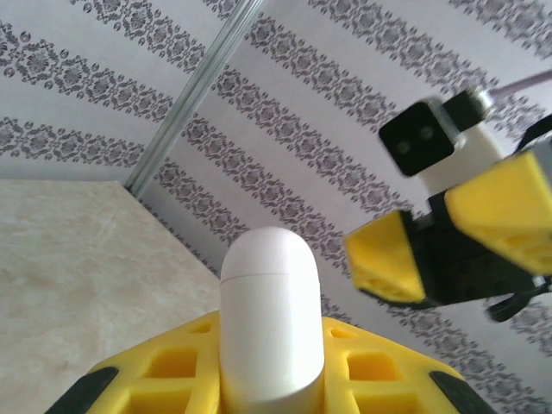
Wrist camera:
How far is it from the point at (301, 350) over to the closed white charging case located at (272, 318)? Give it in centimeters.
Close to 0.8 centimetres.
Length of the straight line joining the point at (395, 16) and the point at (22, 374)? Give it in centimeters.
80.4 centimetres
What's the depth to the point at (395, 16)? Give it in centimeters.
About 66.0 centimetres.
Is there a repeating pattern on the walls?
Yes, ornamental bands.
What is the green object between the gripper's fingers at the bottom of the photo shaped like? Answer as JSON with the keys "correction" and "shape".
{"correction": "the object is white, not green", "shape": "upright with a rounded top"}
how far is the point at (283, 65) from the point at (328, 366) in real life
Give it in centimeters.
That's roughly 75.9 centimetres.
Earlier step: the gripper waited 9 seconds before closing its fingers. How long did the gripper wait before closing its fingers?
The gripper waited 9 seconds.
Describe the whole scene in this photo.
A gripper with yellow fingers holds a smooth, rounded white object close to the camera. A second device with yellow and black parts is at the right, somewhat blurred. Behind them are a beige mottled surface and pale walls with bands of dark ornamental pattern.
